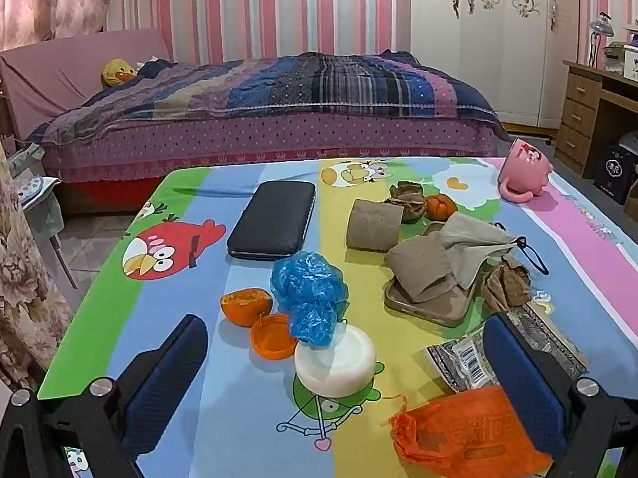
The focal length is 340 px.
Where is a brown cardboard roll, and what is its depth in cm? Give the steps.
Position in the image: (374, 222)
Edge pixels: (348, 222), (398, 231)
Apparent size = sqrt((398 - 348)**2 + (231 - 222)**2) = 51 px
Actual size ~ 5.3 cm
Distance from the camera = focal length * actual size / apparent size = 340 * 5.3 / 51 = 35.3 cm
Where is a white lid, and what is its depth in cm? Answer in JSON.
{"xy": [338, 369], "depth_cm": 21.7}
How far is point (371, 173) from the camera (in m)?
0.505
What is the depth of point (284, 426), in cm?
19.3
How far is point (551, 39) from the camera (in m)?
2.112
